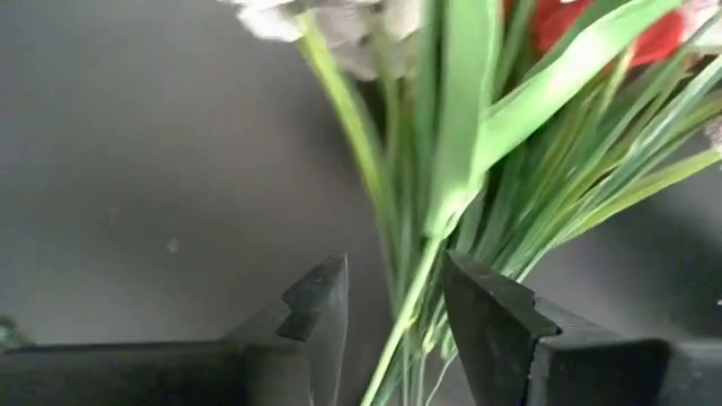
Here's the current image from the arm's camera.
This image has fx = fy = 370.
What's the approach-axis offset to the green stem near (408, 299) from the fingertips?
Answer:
16 millimetres.
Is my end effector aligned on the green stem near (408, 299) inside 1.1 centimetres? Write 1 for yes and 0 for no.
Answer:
0
